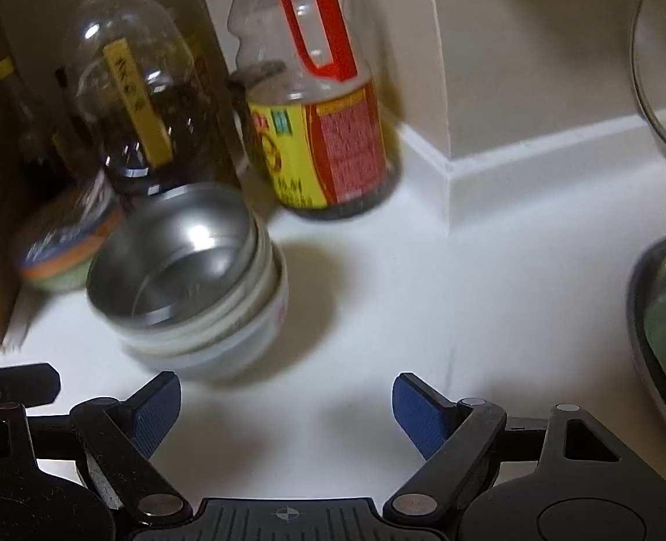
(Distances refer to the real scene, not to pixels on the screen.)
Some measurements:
**Question:** how far is it pixel (606,305) to pixel (594,307)
Reply in plain English.
**Answer:** From pixel (606,305) to pixel (594,307) it is 11 mm.

**Question:** Which is at a greater distance from the camera, pixel (622,359) or pixel (594,307)? Reply in plain English.
**Answer:** Of pixel (622,359) and pixel (594,307), the camera is farther from pixel (594,307).

**Question:** Please identify which of pixel (43,73) and pixel (238,474) is nearest the camera. Reply in plain English.
**Answer:** From the camera's viewpoint, the closer of pixel (43,73) and pixel (238,474) is pixel (238,474).

**Question:** How far is pixel (326,295) from me, looking through this camera? Reply in plain English.
**Answer:** From the look of it, pixel (326,295) is 330 mm from the camera.

**Question:** Pixel (43,73) and pixel (622,359): distance? Reply in plain English.
**Answer:** Measured point to point, pixel (43,73) and pixel (622,359) are 712 mm apart.

**Question:** Tell me how far into the scene pixel (606,305) sits, measured from the camera. Reply in plain English.
**Answer:** From the lens, pixel (606,305) is about 271 mm away.

**Question:** Camera distance of pixel (186,211)? Reply in plain English.
**Answer:** Measured from the camera, pixel (186,211) is 284 mm away.

